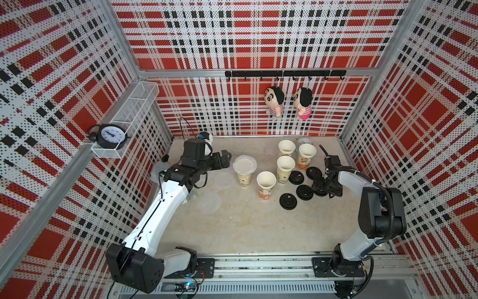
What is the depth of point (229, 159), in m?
0.734
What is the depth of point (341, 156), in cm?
114.6
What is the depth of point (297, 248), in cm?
79.9
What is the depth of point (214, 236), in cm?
83.7
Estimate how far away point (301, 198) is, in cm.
95.0
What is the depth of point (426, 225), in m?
0.688
